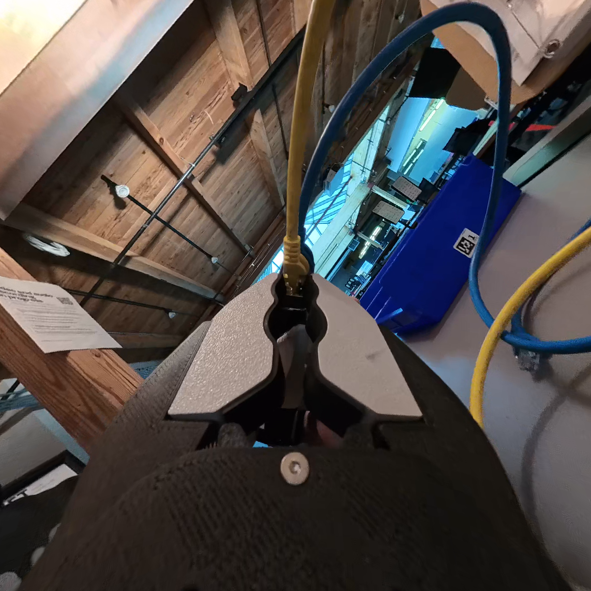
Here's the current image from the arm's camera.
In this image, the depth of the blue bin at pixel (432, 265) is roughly 37cm.
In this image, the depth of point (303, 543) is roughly 4cm.
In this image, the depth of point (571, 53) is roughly 24cm.
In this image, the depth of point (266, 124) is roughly 390cm.
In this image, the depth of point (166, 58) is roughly 228cm.
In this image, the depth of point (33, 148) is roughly 123cm.
